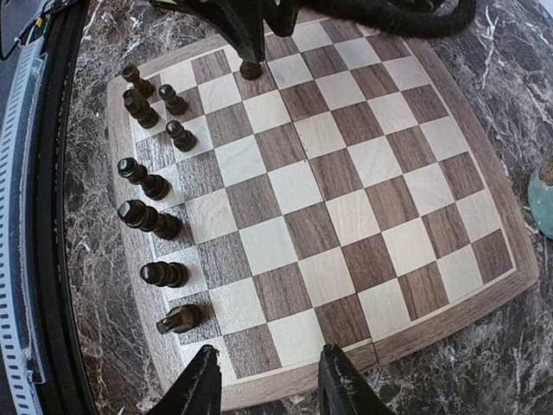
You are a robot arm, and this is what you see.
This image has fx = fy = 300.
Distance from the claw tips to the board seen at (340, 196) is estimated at 12 centimeters.
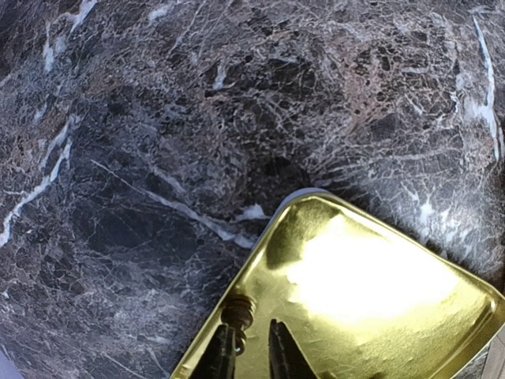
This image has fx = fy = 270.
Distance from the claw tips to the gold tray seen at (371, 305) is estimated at 6 centimeters.
